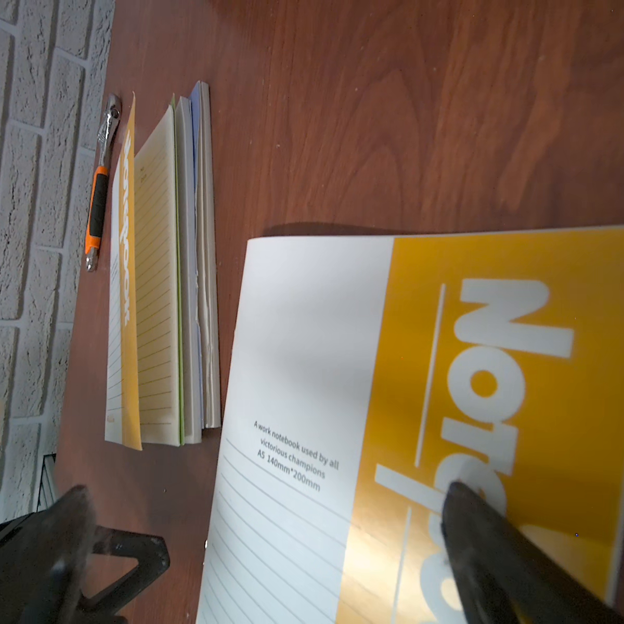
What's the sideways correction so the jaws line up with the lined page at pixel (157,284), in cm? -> From here, 7.4 centimetres to the left.
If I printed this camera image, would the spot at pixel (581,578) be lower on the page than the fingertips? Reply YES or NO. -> YES.
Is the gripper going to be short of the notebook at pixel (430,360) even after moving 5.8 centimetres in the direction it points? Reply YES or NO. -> NO.
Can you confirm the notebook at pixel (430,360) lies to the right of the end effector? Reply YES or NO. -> YES.
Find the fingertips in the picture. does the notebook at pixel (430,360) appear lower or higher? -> In the picture, the notebook at pixel (430,360) appears higher than the fingertips.
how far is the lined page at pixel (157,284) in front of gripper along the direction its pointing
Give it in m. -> 0.144 metres ahead.
